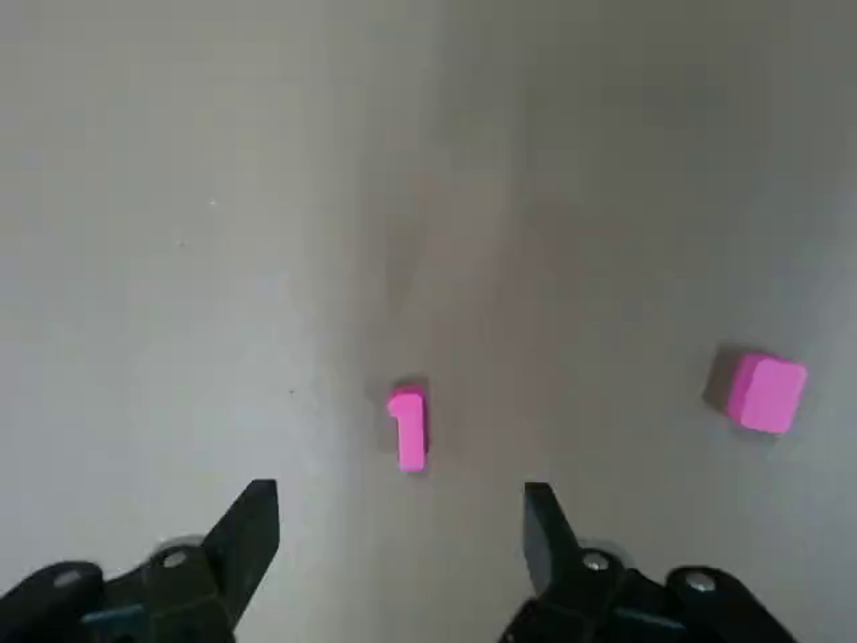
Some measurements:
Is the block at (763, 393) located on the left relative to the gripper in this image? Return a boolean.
false
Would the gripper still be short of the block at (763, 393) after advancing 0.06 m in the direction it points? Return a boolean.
true
